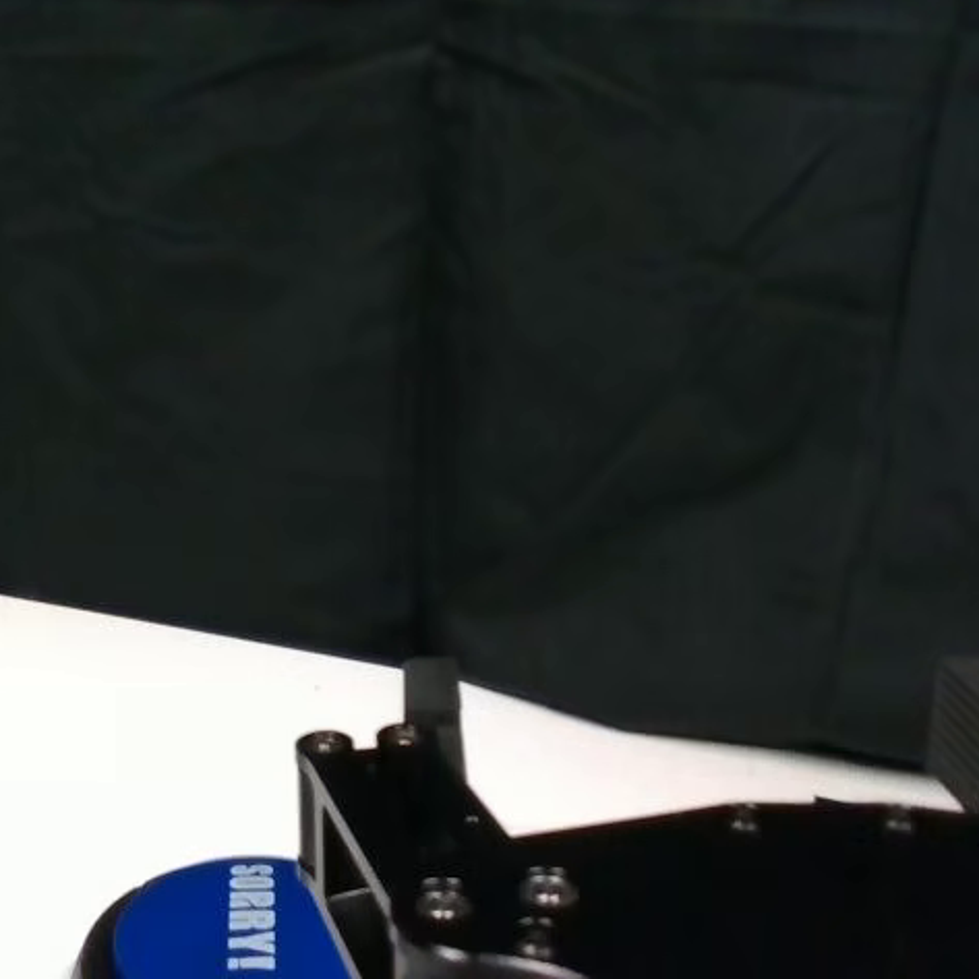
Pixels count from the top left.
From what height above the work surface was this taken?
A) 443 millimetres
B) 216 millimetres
B)
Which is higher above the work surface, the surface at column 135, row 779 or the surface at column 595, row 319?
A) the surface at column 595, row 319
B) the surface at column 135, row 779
A)
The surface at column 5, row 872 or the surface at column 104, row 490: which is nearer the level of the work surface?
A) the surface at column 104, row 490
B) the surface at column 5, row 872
B)
